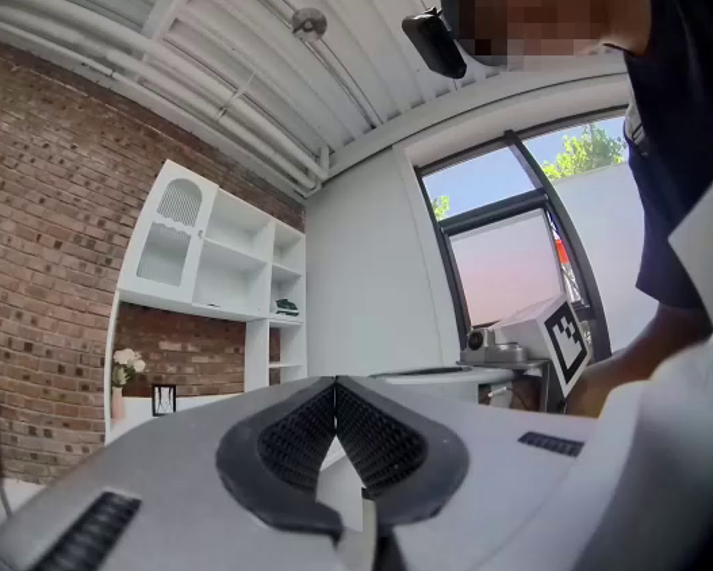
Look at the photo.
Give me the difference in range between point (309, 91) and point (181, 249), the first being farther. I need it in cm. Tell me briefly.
Looks like 56 cm.
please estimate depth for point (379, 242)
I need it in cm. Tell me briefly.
Looks like 153 cm.
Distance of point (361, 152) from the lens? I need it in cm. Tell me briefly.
Maybe 173 cm.
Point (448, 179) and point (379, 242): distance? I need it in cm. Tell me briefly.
About 95 cm.
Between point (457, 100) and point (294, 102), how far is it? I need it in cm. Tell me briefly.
Close to 145 cm.
